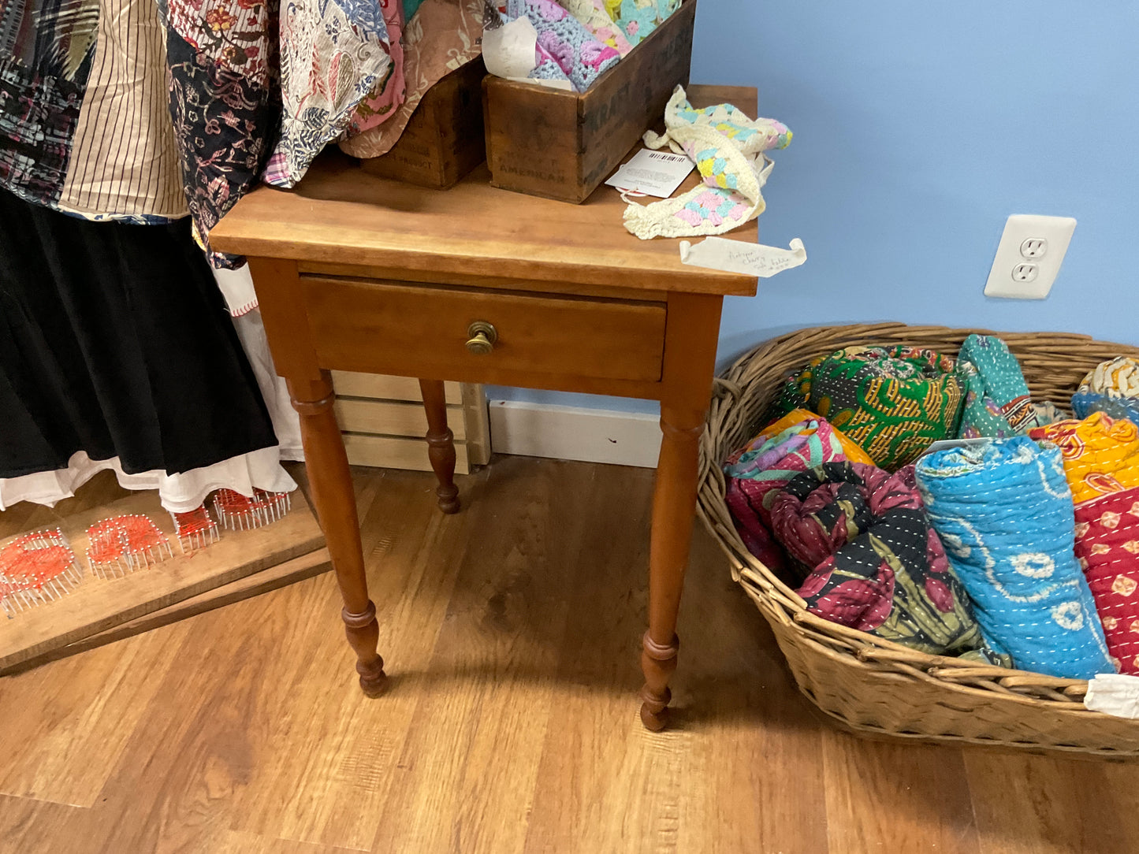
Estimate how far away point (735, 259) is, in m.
0.695
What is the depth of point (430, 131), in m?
0.794
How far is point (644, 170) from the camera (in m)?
0.814
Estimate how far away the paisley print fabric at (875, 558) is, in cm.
94.1
